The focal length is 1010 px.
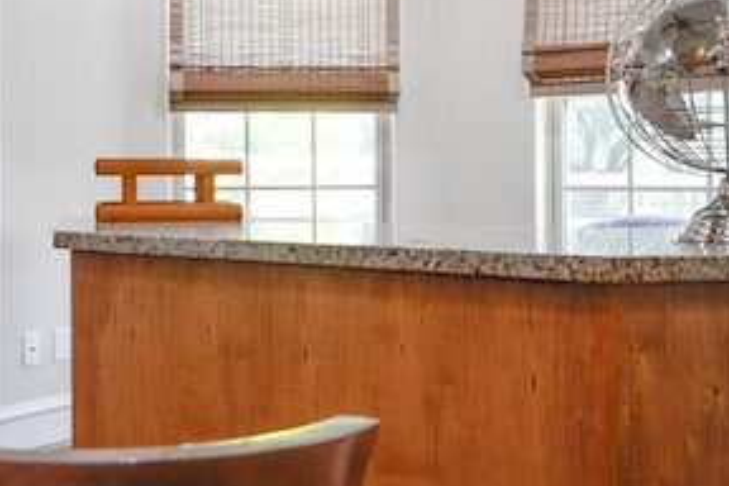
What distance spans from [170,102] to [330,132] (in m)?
0.65

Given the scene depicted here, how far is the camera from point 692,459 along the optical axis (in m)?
1.37

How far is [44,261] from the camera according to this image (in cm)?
348

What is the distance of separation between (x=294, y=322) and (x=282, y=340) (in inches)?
1.6

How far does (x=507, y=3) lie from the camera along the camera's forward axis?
3.79m

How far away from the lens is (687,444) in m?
1.37

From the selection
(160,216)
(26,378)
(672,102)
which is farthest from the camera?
(26,378)

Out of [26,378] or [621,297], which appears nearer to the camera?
[621,297]

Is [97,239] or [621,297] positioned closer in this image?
[621,297]

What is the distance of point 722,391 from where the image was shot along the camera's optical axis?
1377 millimetres

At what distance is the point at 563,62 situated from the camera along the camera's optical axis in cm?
362

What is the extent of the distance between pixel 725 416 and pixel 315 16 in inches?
110

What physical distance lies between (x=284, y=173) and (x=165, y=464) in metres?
3.40

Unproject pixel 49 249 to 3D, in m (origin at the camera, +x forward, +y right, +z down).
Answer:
(3.52, -1.13, 0.02)

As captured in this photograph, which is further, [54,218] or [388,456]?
[54,218]

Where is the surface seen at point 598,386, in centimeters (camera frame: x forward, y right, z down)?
(134, 29, 18)

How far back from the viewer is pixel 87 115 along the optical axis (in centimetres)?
361

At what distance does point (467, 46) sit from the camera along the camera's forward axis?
12.7ft

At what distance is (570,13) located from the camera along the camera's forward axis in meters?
3.62

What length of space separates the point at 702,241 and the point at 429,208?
251 centimetres

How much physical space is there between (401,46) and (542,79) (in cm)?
58

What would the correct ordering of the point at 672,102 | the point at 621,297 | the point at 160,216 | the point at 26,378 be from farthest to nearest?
the point at 26,378 → the point at 160,216 → the point at 672,102 → the point at 621,297

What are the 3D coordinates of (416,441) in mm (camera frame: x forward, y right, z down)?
(1513, 72, 288)
